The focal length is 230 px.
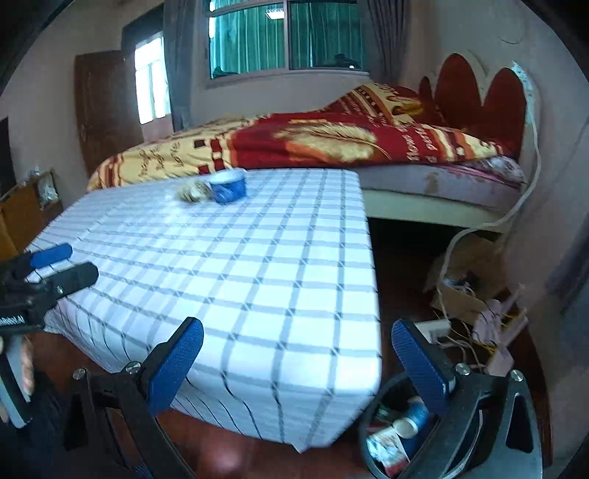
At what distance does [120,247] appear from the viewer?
0.34m

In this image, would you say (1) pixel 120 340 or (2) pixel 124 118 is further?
(2) pixel 124 118

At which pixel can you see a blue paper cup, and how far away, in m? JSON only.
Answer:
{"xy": [229, 186], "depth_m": 0.406}

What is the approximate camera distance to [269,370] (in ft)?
0.55

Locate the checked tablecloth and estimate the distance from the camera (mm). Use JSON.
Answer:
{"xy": [239, 265], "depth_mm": 275}

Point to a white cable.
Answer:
[529, 192]

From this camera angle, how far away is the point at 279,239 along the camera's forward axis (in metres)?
0.31

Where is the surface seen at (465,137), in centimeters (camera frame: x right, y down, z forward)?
(56.2, -38.7, 52.5)

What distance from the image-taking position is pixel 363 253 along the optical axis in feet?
0.91

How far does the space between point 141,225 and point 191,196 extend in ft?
0.42

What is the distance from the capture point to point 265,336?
19.1 centimetres

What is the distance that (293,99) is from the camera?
1.68 m

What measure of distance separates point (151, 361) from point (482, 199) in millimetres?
893

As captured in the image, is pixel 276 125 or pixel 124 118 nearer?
pixel 276 125

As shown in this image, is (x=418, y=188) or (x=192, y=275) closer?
(x=192, y=275)

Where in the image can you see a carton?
[386,450]

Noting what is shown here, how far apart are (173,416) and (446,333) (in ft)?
2.80

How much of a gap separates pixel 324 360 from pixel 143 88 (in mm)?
3512

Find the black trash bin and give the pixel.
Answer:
(371, 427)

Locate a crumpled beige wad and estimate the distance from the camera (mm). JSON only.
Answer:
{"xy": [192, 192], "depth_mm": 408}

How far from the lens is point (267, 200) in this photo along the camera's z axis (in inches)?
16.79

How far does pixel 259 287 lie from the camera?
9.54 inches

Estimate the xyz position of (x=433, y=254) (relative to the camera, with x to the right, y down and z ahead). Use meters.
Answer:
(0.654, 0.003, 0.948)
